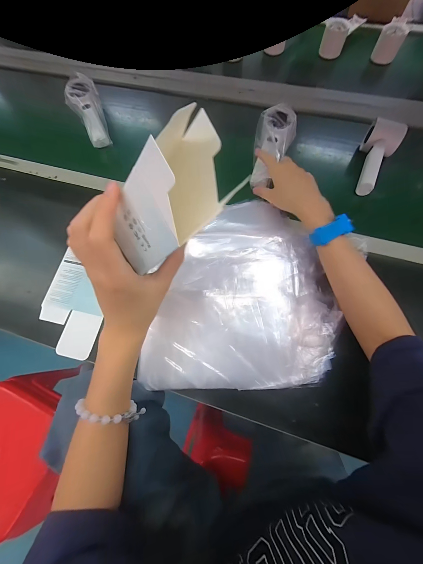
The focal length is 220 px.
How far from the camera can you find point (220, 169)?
68.7 centimetres

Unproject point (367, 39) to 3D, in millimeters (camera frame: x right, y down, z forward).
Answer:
(381, -592, 548)

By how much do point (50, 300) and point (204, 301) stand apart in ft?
0.905

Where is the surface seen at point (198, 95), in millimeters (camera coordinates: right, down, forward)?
(-34, -492, 591)

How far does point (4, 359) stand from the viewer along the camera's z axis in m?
1.130

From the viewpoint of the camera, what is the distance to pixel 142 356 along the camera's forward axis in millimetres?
342

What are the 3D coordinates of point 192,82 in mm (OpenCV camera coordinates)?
(-48, -515, 578)

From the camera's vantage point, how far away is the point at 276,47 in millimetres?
598

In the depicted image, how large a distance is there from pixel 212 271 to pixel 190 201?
0.652 ft

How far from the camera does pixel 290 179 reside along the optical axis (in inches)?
14.01

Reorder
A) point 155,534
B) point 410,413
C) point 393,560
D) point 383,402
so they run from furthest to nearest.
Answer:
point 155,534
point 383,402
point 410,413
point 393,560

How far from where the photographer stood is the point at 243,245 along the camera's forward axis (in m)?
0.378

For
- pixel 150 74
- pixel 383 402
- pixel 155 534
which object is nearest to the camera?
pixel 383 402

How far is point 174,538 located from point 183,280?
0.346 metres

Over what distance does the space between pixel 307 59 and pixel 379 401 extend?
84.0cm

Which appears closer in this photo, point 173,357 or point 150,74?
point 173,357

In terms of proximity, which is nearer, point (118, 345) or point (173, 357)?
point (118, 345)

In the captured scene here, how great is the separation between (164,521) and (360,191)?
0.598 meters

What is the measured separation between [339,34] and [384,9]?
0.184 m

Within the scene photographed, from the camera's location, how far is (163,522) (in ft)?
0.956

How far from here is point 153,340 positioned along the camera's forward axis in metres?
0.345

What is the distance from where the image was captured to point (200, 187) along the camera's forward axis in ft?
0.557

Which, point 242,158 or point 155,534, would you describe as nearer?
point 155,534
